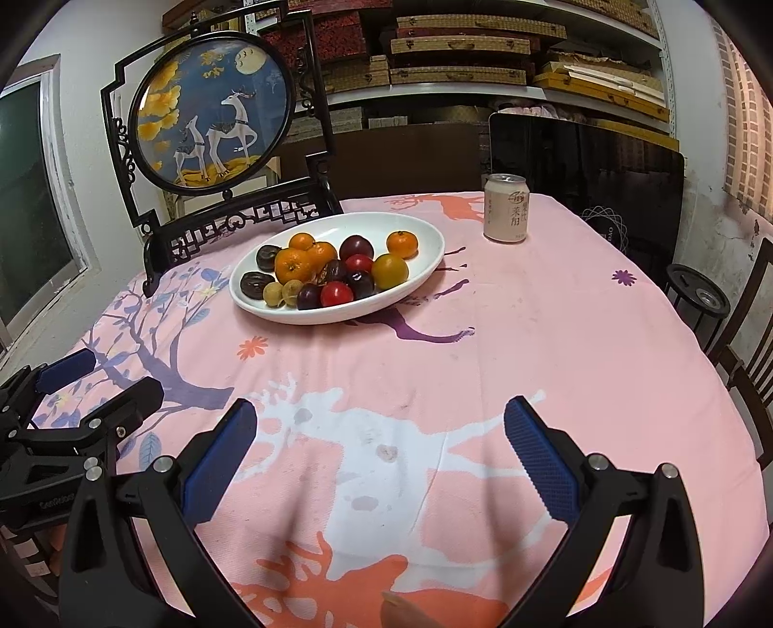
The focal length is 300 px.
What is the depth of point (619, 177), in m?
0.81
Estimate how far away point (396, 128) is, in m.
0.99
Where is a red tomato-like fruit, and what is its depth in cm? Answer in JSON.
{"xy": [336, 293], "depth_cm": 26.4}
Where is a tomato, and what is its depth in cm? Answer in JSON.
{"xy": [390, 269], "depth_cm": 28.5}
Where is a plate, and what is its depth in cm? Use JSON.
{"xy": [374, 225], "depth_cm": 42.6}
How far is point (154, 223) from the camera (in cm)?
41.6
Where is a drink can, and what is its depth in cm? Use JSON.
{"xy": [506, 223], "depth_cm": 36.7}
